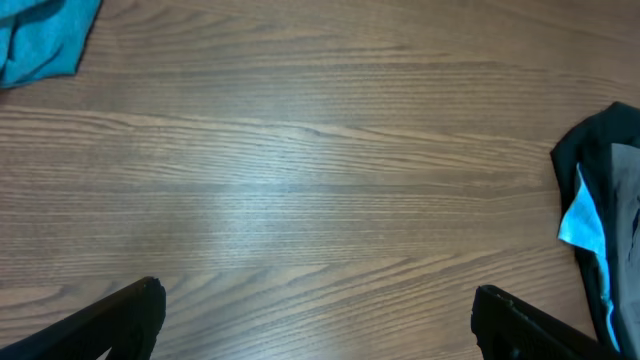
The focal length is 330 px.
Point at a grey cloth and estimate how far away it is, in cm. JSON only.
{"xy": [625, 154], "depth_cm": 51.6}
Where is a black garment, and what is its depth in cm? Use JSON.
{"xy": [612, 126], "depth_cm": 54.5}
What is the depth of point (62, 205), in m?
0.29
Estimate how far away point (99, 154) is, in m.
0.31
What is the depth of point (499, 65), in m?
0.50
